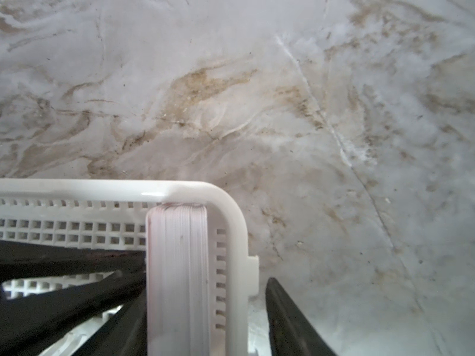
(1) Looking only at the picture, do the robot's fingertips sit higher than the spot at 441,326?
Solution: Yes.
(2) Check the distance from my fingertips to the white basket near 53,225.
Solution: Approximately 11 cm.
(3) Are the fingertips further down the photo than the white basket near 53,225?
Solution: Yes.
